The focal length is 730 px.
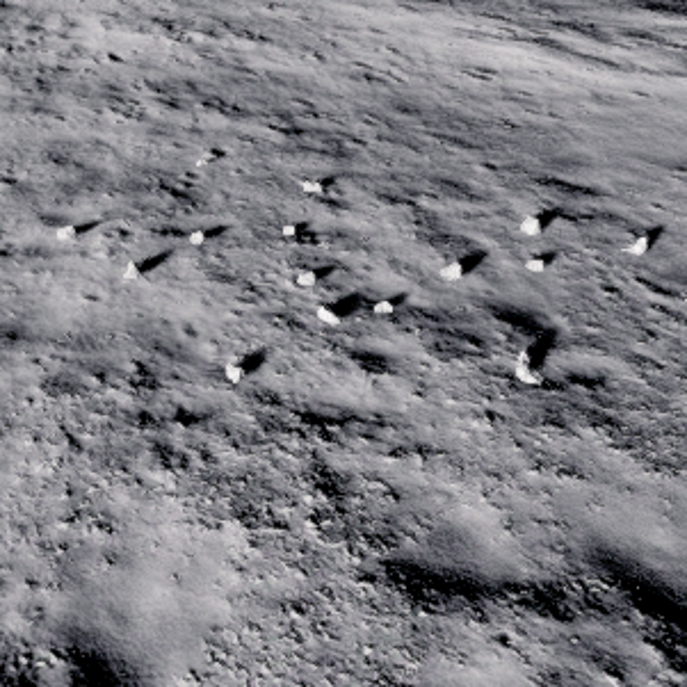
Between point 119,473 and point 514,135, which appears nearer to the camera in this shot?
point 119,473

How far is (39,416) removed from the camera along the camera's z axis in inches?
295

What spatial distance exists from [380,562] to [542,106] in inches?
476

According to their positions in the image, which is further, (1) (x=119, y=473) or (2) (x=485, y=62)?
(2) (x=485, y=62)

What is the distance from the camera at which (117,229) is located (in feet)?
35.7

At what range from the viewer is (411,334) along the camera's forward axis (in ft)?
27.7

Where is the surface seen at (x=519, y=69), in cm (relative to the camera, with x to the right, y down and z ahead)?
(417, -637, 1730)

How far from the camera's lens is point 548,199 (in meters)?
11.4

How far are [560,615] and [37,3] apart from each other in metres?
23.6

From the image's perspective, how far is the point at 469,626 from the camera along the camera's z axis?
17.2ft

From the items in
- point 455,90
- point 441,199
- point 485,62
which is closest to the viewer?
point 441,199

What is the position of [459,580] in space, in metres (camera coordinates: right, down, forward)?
(0.93, 1.88, 5.59)

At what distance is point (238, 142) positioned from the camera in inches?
535

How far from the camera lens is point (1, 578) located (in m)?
5.86

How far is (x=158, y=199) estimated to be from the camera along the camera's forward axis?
1167 centimetres

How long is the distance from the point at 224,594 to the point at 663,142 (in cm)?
1177

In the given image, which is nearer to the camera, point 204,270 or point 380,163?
point 204,270

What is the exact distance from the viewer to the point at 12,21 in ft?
68.7

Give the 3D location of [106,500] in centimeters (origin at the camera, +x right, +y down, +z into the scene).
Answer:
(-206, 140, 649)

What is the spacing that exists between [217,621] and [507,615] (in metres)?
2.17

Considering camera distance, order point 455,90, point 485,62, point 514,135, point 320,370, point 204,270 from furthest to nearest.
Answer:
point 485,62 > point 455,90 > point 514,135 > point 204,270 > point 320,370

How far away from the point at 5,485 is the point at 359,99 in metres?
11.4

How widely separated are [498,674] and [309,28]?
19.0 metres
